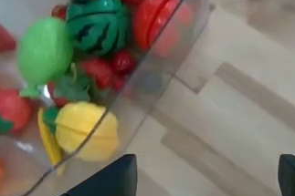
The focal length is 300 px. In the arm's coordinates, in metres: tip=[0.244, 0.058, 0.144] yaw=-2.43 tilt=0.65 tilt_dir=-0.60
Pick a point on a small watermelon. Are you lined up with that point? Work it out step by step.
Small watermelon: at (99, 20)
Spot straight below the gripper: (234, 185)
Offset right in the image ≈ -0.110 m
Offset up in the image ≈ 0.140 m
Image right, in the arm's axes = (cos(yaw), sin(yaw)) = (cos(-2.43), sin(-2.43)) = (-0.757, -0.653)
Image up, in the arm's axes = (-sin(yaw), cos(yaw)) = (0.653, -0.757)
Move = offset right × image right + offset up × image up = -0.110 × (-0.757, -0.653) + 0.140 × (0.653, -0.757) = (0.175, -0.034) m
Target = tip + move = (0.244, 0.058) + (0.175, -0.034) = (0.419, 0.024) m
Length of the move = √(0.175² + (-0.034)²) = 0.178 m
Lined up (within 0.02 m)? 0.178 ≥ 0.02, so no
